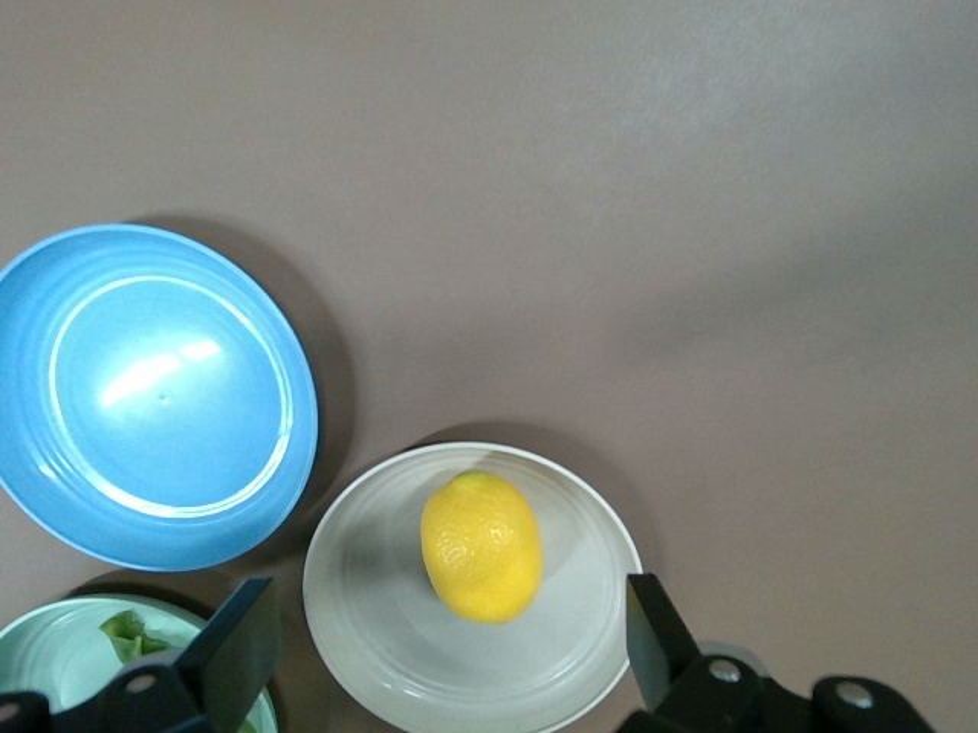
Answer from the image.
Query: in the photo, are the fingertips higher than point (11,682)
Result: Yes.
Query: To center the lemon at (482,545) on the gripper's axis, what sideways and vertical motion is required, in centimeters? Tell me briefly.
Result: Move 0.7 cm right and 4.8 cm down.
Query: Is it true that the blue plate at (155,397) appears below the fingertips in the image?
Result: No.
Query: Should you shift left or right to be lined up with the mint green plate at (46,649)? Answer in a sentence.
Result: To center on the mint green plate at (46,649), the arm must translate left.
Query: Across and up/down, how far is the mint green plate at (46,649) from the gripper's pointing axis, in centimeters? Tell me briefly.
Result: It's 27.1 cm left and 14.2 cm down.
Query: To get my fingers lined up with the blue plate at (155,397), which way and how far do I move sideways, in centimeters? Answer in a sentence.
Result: To line the gripper up with the blue plate at (155,397), it needs to move 18.6 cm left.
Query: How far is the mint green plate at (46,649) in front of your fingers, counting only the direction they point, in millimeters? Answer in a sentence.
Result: The mint green plate at (46,649) lies ahead of the gripper tips, along the gripper axis, by 196 mm.
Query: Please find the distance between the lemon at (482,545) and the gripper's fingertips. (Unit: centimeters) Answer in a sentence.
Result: From the end effector fingertips to the lemon at (482,545) it is 14.4 cm.
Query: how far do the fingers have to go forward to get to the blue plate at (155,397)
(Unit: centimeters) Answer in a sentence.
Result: The along-axis distance from the fingertips to the blue plate at (155,397) works out to 18.7 cm.
